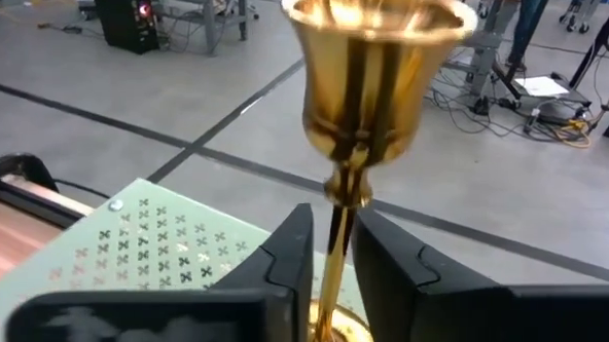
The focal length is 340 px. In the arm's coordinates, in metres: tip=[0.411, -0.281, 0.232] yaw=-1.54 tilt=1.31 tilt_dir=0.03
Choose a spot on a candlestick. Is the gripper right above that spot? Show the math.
Candlestick: at (374, 74)
Spot straight below the gripper: (338, 222)
Offset right in the image ≈ 0.001 m
Offset up in the image ≈ -0.018 m (measured in the arm's xy plane; from this camera angle, the point appears above the landing spot)
Image right, in the arm's axes = (cos(yaw), sin(yaw)) = (cos(-1.54), sin(-1.54)) = (0.031, -1.000)
Image up, in the arm's axes = (-sin(yaw), cos(yaw)) = (1.000, 0.031)
Move = offset right * image right + offset up * image up = 0.001 * (0.031, -1.000) + (-0.018) * (1.000, 0.031) = (-0.018, -0.002) m
Target = tip + move = (0.411, -0.281) + (-0.018, -0.002) = (0.393, -0.283) m
Distance to move = sqrt((-0.018)^2 + (-0.002)^2) = 0.018 m
Lined up (within 0.02 m)? 0.018 < 0.02, so yes
